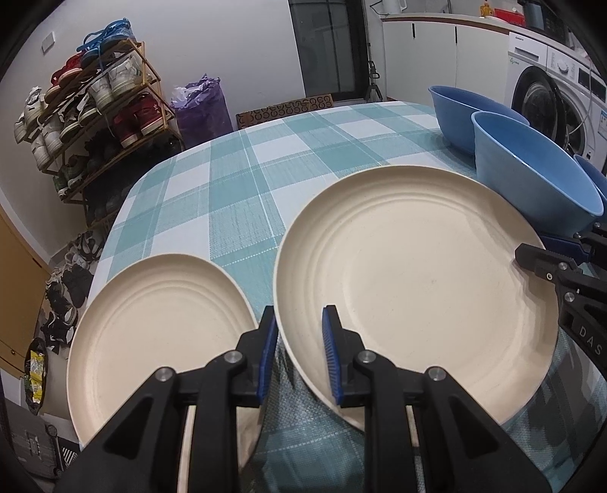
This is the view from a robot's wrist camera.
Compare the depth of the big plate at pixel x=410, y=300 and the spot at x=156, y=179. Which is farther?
the spot at x=156, y=179

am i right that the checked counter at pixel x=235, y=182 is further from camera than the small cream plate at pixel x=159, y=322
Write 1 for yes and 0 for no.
1

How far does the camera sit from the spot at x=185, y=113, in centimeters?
62.6 cm

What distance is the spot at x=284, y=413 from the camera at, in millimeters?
112 mm

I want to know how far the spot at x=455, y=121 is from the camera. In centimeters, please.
22.0 cm

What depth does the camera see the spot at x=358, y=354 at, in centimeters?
7.6 cm

